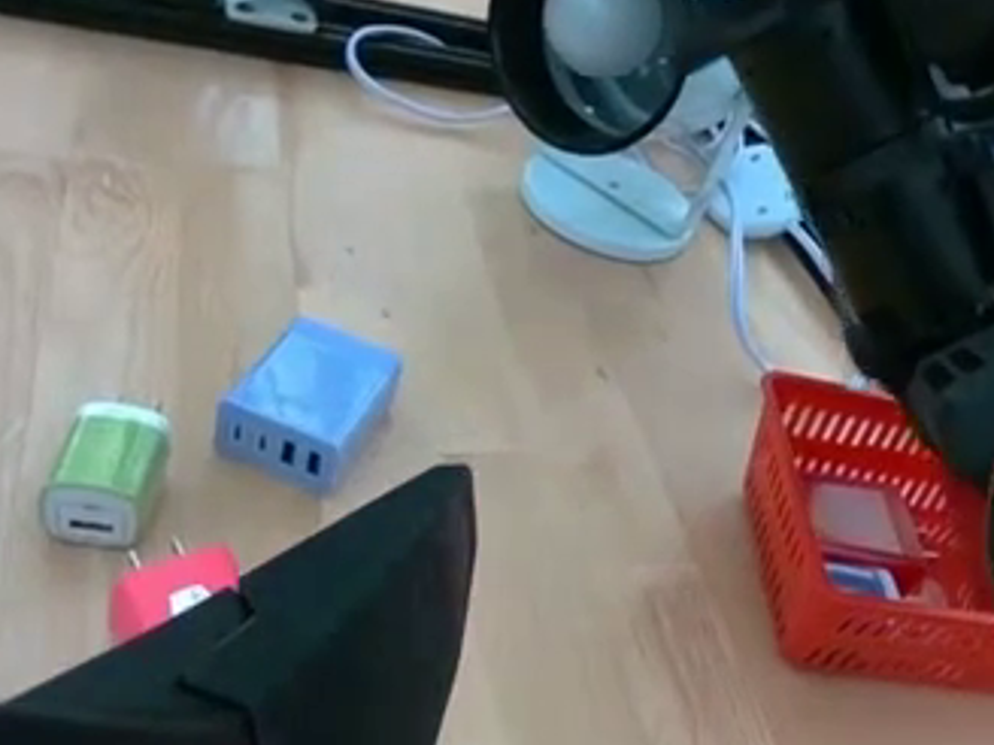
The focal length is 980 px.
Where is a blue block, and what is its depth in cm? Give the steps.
Location: (301, 410)
Edges: (276, 474), (335, 327)
Size in pixels = sqrt((335 - 276)^2 + (474 - 327)^2) = 158 px
Actual size ≈ 5.8 cm
Depth = focal length * actual size / size in pixels = 980 * 5.8 / 158 = 36.0 cm
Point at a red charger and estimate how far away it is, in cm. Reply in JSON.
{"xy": [159, 589], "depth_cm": 25.8}
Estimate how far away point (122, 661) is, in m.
0.062
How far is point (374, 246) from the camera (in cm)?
45.5
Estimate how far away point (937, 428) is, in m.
0.276
